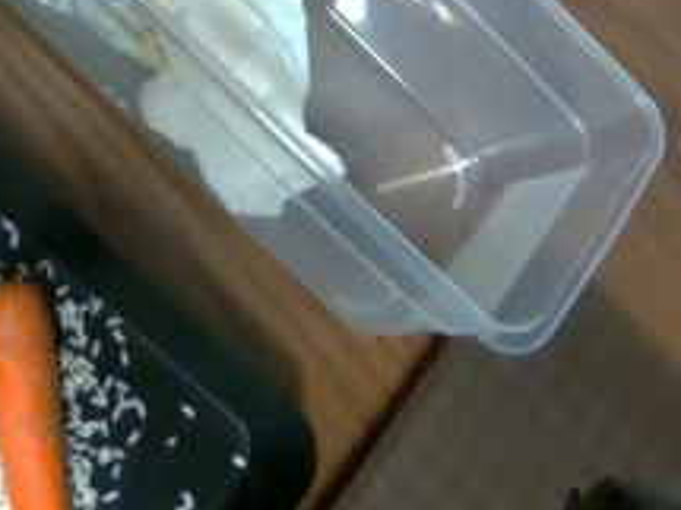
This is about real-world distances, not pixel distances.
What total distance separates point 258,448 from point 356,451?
4.9cm

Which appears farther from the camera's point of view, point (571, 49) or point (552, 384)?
point (552, 384)

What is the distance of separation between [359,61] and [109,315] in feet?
0.581

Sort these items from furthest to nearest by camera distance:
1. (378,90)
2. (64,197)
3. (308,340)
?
(378,90)
(308,340)
(64,197)

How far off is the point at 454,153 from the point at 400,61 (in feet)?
0.175

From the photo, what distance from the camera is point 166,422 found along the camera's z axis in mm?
428

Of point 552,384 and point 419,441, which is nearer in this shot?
point 419,441

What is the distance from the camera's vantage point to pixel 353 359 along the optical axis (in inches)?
18.91

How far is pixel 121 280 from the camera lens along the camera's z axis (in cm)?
42.5

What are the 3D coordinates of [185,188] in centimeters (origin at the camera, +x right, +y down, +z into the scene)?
(-6.8, -2.9, 45.2)

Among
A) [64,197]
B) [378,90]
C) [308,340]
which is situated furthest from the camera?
[378,90]

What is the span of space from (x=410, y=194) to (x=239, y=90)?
0.158 metres

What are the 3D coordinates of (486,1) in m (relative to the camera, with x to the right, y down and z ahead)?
(0.058, -0.106, 0.450)

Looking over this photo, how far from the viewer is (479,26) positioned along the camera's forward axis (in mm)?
463

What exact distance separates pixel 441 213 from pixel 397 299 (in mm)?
107

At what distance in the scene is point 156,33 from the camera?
0.368 meters

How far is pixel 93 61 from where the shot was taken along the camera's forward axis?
0.416m

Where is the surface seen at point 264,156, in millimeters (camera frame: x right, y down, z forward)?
(-29, -37, 392)

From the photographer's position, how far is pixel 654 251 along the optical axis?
57.8 cm

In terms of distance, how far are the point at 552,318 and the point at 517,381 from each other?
0.385 feet

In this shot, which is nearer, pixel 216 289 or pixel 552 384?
pixel 216 289

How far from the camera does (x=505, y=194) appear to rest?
0.502m

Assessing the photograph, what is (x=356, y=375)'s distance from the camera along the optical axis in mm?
479
